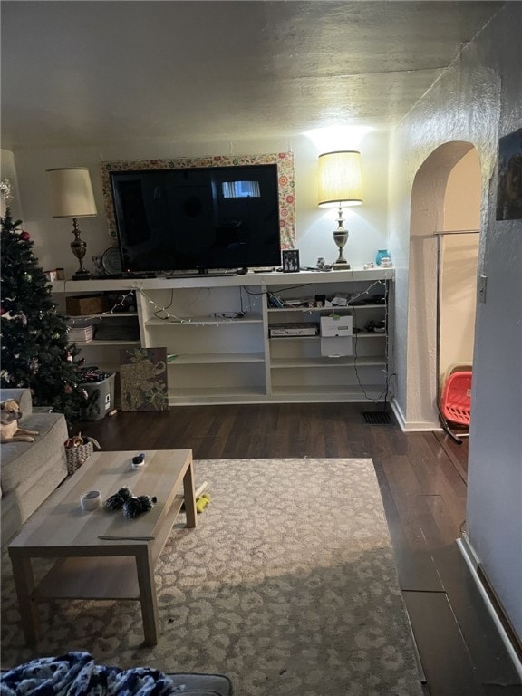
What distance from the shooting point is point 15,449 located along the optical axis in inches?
96.2

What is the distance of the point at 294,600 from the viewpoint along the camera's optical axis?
189 cm

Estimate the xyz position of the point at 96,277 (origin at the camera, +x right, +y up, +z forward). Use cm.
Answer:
(-139, 59, 408)

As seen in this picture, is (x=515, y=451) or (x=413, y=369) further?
(x=413, y=369)

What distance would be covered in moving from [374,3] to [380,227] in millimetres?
2604

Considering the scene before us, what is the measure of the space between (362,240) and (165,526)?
2.92 metres

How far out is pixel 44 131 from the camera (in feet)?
11.0

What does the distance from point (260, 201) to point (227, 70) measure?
164cm

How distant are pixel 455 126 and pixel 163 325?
9.36ft

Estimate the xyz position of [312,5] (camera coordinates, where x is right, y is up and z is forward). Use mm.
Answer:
(163, 1089, 1534)

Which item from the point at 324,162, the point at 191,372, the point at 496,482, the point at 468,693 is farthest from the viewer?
the point at 191,372

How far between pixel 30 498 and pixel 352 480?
1738 millimetres

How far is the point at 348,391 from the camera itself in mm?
4148

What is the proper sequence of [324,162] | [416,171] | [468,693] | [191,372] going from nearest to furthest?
1. [468,693]
2. [416,171]
3. [324,162]
4. [191,372]

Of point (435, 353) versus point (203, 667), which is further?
point (435, 353)

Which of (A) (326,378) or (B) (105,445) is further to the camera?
(A) (326,378)

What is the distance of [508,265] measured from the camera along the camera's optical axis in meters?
1.65

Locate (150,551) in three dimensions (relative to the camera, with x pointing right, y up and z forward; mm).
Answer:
(-375, -692, 1640)

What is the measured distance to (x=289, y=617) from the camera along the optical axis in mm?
1803

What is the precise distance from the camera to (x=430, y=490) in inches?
104

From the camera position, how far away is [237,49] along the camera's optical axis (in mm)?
1914

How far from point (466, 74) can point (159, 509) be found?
2149mm

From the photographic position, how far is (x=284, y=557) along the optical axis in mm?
2135
